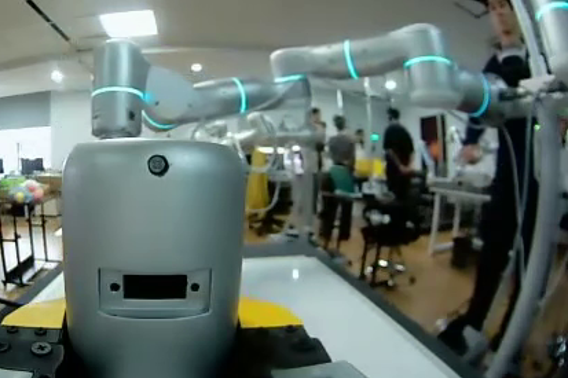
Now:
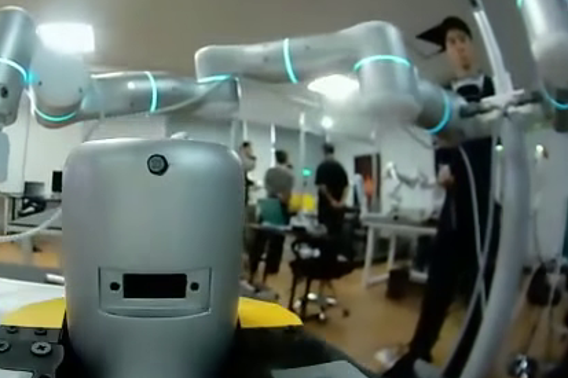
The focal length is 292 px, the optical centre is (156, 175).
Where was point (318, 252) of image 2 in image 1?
[388, 218]
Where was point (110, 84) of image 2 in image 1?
[206, 92]
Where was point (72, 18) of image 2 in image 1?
[131, 7]
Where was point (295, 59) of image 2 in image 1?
[354, 60]
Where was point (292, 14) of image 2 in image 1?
out of view
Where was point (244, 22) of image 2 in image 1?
out of view
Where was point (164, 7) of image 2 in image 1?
out of view
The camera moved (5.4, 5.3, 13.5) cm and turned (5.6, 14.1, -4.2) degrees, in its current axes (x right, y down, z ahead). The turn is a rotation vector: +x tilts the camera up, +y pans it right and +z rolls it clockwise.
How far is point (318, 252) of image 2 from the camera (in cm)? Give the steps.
In image 1: (388, 218)
Lens distortion: too large to triangulate
Depth by eye: about 199.0 cm
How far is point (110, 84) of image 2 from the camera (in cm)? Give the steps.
In image 1: (206, 92)
Lens distortion: small
With the camera's turn undone = (206, 92) rotated by (-5.6, -14.1, 4.2) degrees = (138, 124)
Parallax in y = 124 - 84 = 40 px
Pixels from centre = 124 - 175 = -51 px
Depth = (focal length * move down - pixels from centre * move ahead) / parallax = (292 * 5.3 - (-51) * 13.5) / 40 = (1547.6 - (-688.5)) / 40 = 2236.1 / 40 = 55.9 cm
